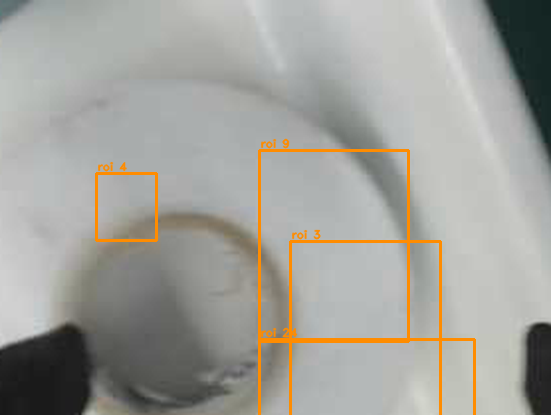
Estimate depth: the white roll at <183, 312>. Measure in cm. 21.0 centimeters
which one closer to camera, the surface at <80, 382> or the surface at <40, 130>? The surface at <80, 382>
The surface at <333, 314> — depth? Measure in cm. 21.3 centimeters
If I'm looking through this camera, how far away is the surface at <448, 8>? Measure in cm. 20.0 centimeters
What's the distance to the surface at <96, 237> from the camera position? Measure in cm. 20.7 centimeters
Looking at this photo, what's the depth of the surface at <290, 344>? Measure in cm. 21.0 centimeters
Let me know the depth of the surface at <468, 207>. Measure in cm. 20.9 centimeters
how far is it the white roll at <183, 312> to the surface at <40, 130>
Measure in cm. 4.2 centimeters
